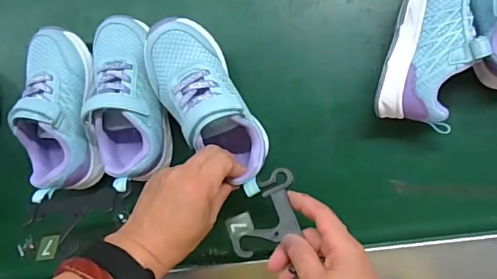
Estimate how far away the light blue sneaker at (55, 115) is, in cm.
45.6
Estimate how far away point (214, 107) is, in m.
0.376
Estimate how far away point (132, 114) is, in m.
0.417
